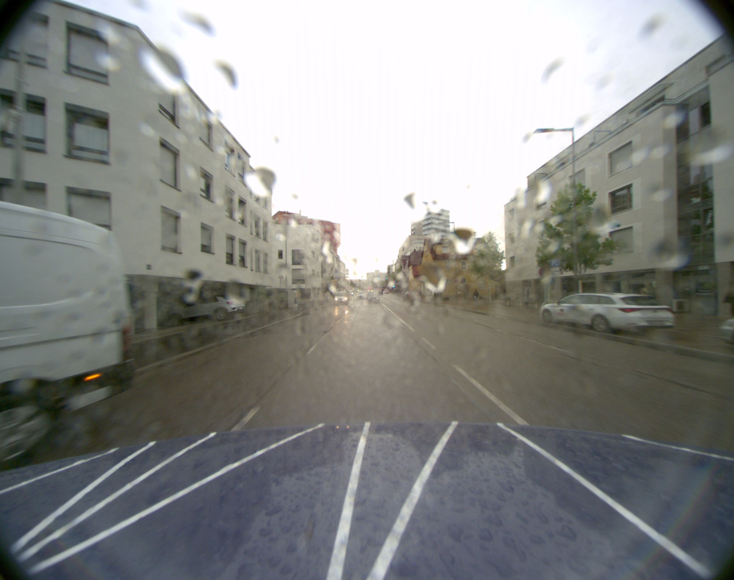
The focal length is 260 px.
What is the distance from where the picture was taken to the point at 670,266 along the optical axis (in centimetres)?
1612

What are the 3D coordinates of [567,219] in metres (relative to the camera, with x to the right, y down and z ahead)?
(13.23, -4.87, 17.12)

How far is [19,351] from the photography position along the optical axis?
92.9 inches

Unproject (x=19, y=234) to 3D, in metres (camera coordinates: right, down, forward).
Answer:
(-3.31, -0.55, 2.45)

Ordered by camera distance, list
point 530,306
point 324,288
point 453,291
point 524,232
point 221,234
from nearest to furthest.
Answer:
point 221,234 → point 530,306 → point 524,232 → point 453,291 → point 324,288

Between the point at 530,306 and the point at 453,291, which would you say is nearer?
the point at 530,306

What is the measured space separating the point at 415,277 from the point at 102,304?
58365 mm

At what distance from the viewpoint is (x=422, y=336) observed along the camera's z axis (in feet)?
29.9

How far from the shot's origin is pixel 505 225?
34267mm

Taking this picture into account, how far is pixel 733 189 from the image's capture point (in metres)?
13.0

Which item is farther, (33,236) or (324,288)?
(324,288)

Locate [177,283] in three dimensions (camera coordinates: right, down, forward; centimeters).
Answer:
(-1026, -53, 1389)

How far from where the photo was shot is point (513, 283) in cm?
3293

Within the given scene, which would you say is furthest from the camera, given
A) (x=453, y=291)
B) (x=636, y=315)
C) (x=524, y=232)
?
(x=453, y=291)

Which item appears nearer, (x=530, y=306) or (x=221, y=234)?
(x=221, y=234)

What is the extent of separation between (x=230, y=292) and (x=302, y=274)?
2005 centimetres

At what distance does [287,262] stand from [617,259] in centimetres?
3571

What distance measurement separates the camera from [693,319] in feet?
43.1

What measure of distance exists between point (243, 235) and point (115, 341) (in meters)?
15.6

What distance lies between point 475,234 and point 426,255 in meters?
9.75

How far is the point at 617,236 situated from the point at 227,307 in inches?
1087

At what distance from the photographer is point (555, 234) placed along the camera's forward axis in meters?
17.7

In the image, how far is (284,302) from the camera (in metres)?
22.4
